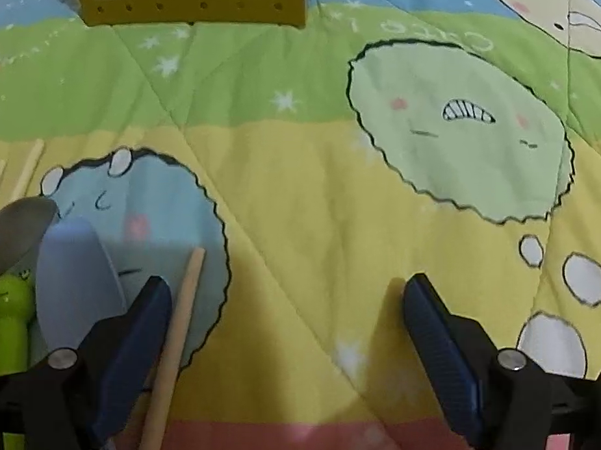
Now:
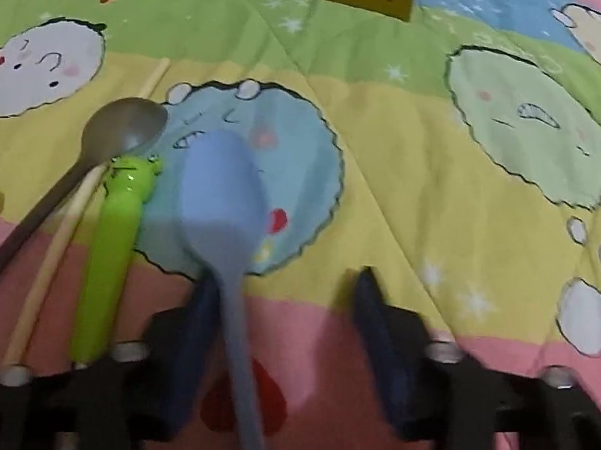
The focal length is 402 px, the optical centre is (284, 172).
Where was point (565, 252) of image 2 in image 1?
[519, 284]
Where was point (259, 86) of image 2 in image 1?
[131, 154]
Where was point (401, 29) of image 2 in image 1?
[294, 41]
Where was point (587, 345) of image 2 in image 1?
hidden
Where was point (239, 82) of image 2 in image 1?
[111, 154]
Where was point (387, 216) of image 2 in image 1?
[285, 296]
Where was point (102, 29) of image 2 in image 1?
out of view
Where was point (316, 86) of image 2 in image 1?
[193, 141]
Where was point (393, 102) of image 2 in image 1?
[284, 141]
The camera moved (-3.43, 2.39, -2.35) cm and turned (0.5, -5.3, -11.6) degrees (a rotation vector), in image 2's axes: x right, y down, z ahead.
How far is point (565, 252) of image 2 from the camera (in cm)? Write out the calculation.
Same point in image 1: (519, 284)
Lens distortion: too large to triangulate
Depth ≈ 13.4 cm
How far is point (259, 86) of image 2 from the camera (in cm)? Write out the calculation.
Same point in image 1: (131, 154)
Lens distortion: too large to triangulate
Depth ≈ 18.8 cm
